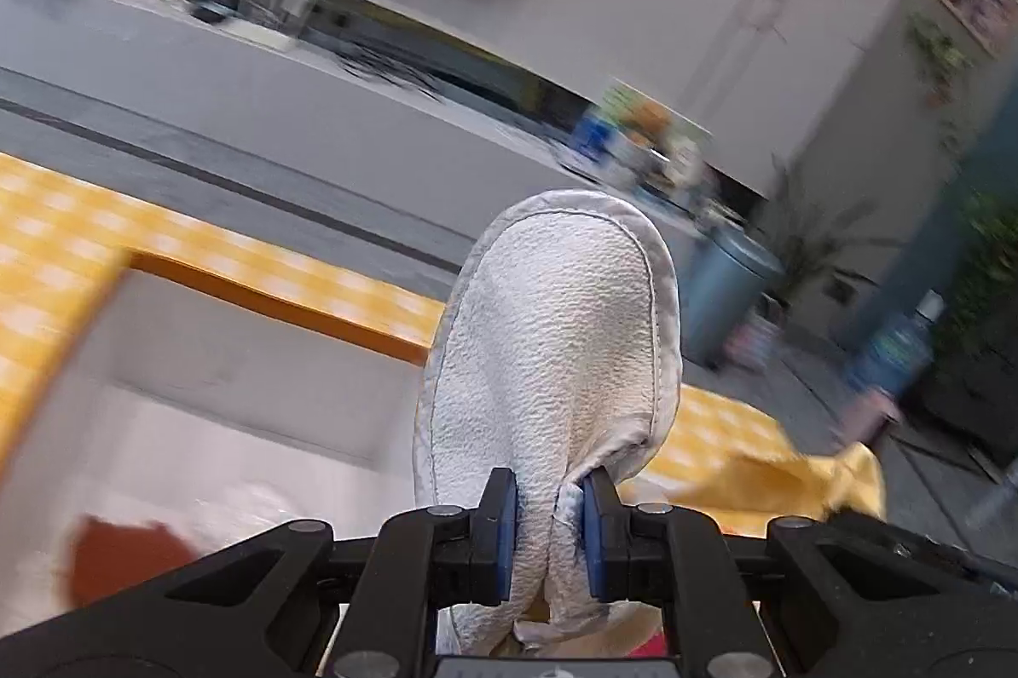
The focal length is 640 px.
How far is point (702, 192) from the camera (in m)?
2.107
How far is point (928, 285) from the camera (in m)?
2.579
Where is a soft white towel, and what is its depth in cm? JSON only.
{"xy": [554, 359], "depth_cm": 13.9}
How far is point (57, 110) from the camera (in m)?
1.244
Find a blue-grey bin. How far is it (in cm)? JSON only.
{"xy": [730, 272], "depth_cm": 183.0}
